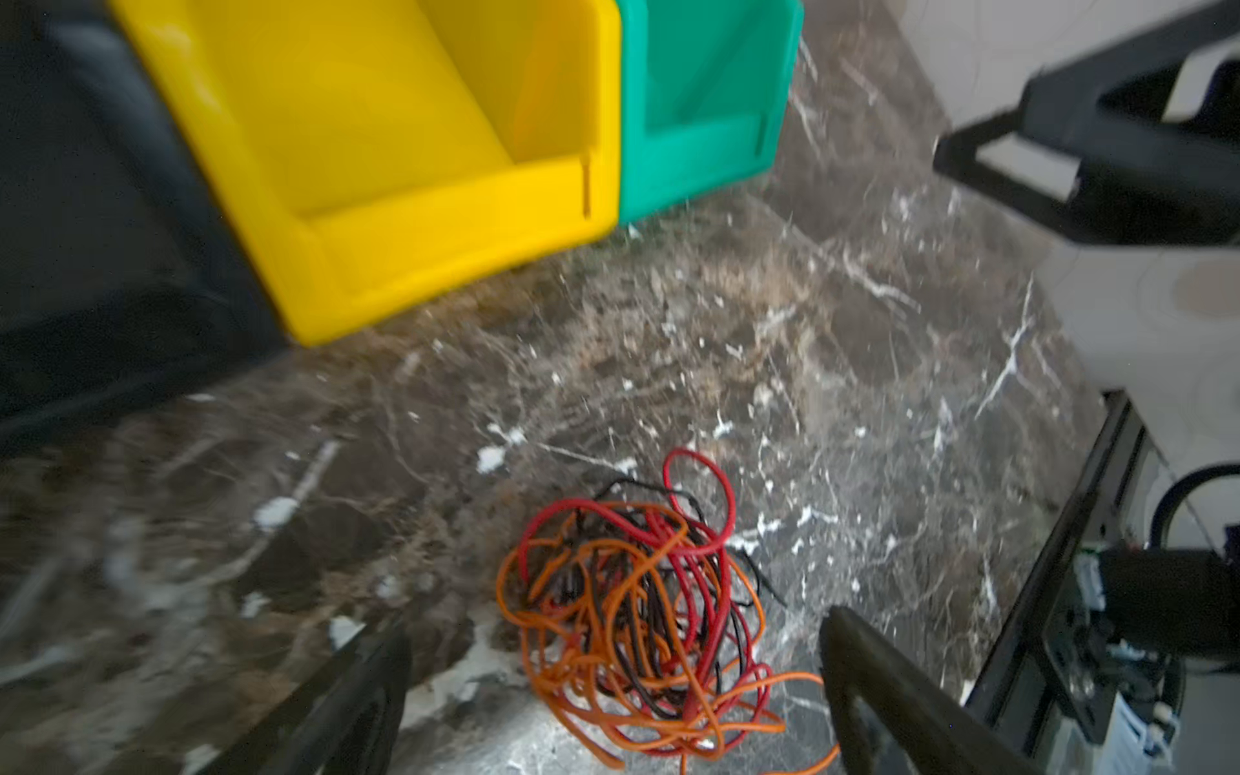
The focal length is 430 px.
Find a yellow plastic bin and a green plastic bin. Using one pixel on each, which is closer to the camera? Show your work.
Yellow plastic bin: at (402, 135), depth ≈ 17.6 cm
Green plastic bin: at (708, 62), depth ≈ 23.7 cm
Comparison: 17.6 < 23.7
Closer to the camera: yellow plastic bin
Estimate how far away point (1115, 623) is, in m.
0.288
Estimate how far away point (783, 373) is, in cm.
24.3
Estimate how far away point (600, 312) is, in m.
0.200
